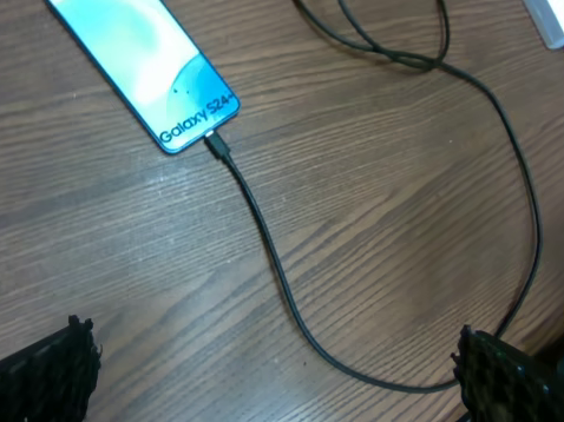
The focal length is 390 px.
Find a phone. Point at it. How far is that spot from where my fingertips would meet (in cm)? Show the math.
Where the fingertips would meet: at (276, 346), depth ≈ 9.5 cm
Phone: at (181, 99), depth ≈ 29.9 cm
Forward = object depth - fingertip depth = 29.9 - 9.5 = 20.4 cm
Right of the fingertips ≈ -7.7 cm
Down from the fingertips ≈ -12.0 cm
Straight-line distance = √(forward² + right² + down²) = √(20.4² + (-7.7)² + (-12.0)²) = 24.9 cm
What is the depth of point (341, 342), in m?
0.311
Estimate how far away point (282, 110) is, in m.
0.336
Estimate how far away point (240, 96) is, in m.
0.325
